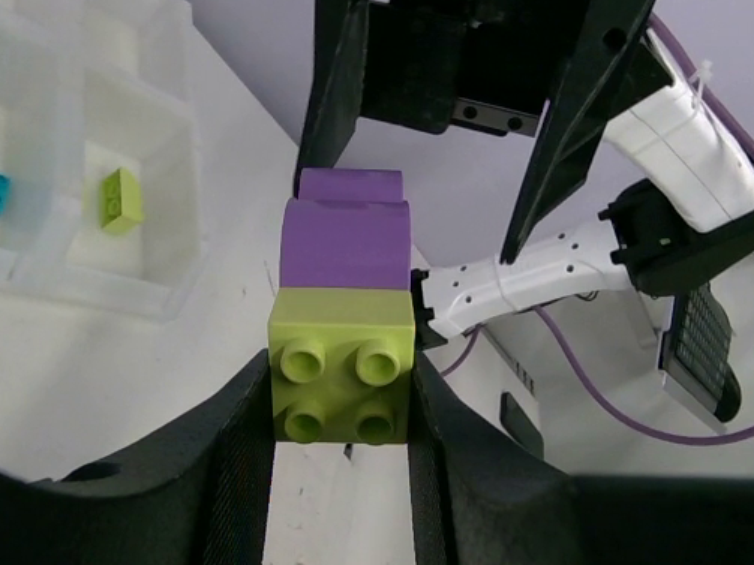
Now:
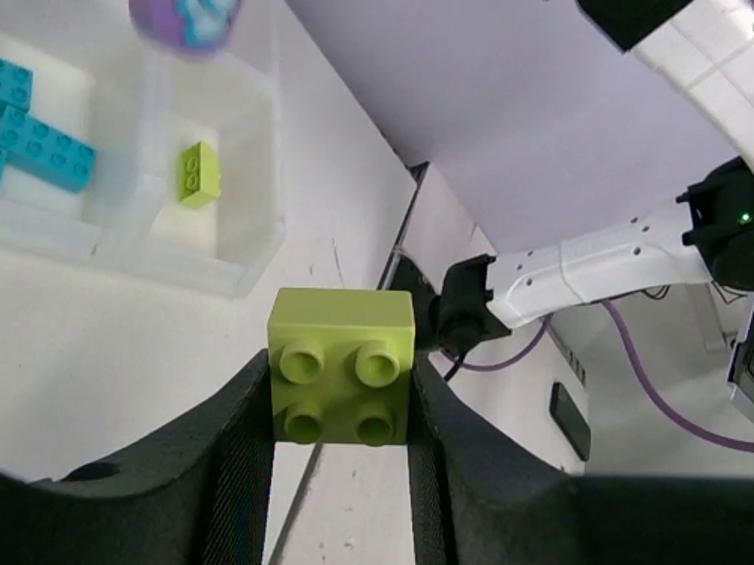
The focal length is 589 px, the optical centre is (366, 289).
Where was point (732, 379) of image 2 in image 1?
[661, 367]
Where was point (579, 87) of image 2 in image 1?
hidden
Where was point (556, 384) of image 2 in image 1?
[505, 394]
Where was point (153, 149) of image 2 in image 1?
[67, 172]
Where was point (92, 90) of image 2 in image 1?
[4, 123]
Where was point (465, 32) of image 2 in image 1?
hidden
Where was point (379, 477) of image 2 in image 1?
[329, 495]
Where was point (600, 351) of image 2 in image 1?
[544, 359]
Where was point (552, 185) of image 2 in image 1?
[478, 198]
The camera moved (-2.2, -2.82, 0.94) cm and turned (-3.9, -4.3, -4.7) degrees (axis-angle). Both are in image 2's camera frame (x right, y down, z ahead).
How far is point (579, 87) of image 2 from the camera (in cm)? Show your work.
In image 1: hidden, so can't triangulate
Estimated depth ≈ 72.8 cm
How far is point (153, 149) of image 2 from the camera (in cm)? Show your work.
In image 1: (67, 172)
Lens distortion: small
Corrected for the turn = (67, 172) rotated by (3.9, 4.3, 4.7) degrees = (128, 112)
Parallax in y = 112 − 149 = -37 px
Pixels from centre = 112 − 289 = -177 px
Depth = (focal length × move down − pixels from centre × move ahead) ÷ parallax = (589 × (-2.82) − (-177) × 0.94) ÷ (-37) = (-1660.98 − (-166.38)) ÷ (-37) = -1494.6 ÷ (-37) = 40.4 cm
